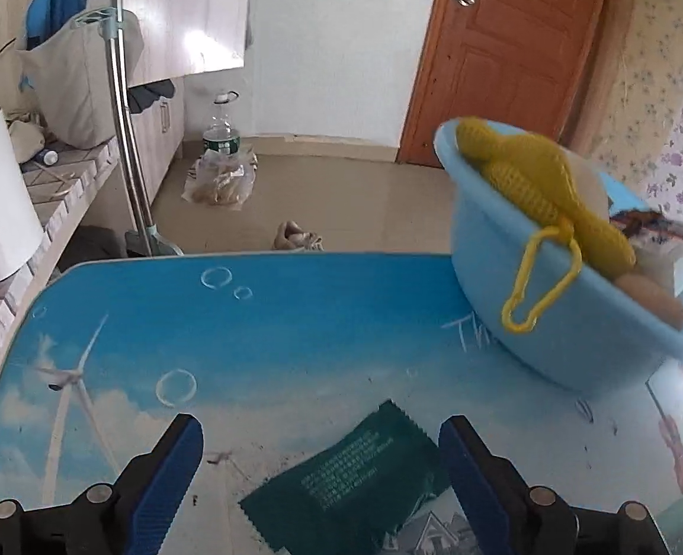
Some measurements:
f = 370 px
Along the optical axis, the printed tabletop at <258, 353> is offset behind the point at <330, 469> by 2.0 inches.
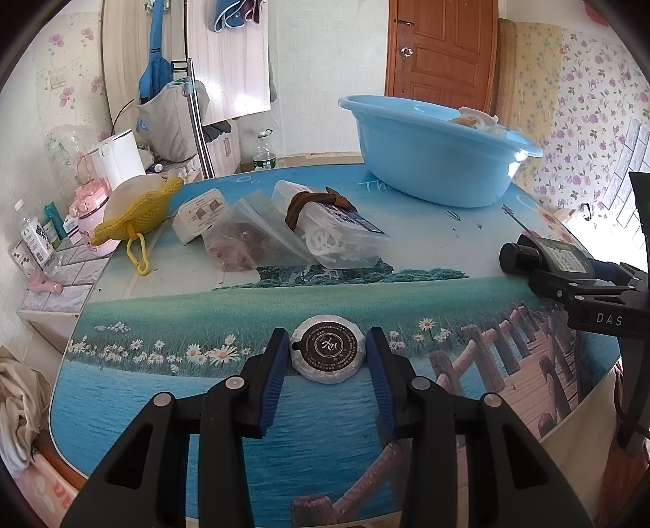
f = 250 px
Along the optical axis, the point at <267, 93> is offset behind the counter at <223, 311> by 28.1 inches.
